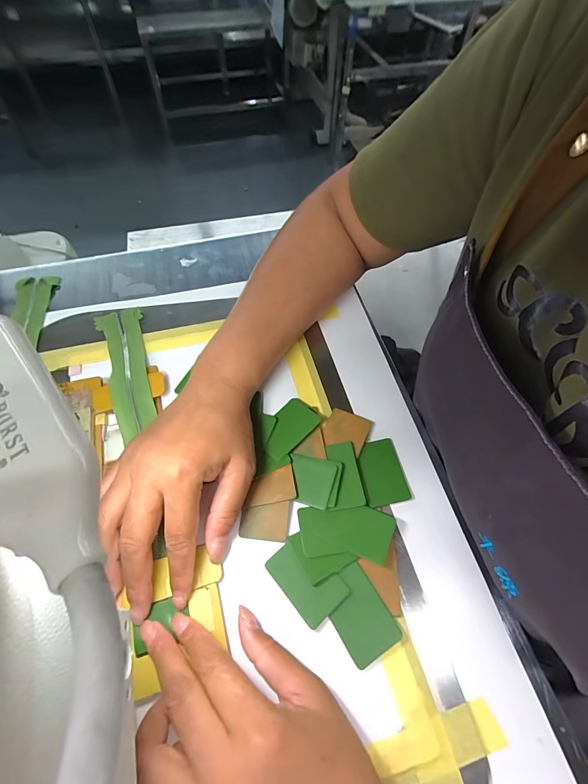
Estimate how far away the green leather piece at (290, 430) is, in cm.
29.1
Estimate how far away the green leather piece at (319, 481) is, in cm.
26.9
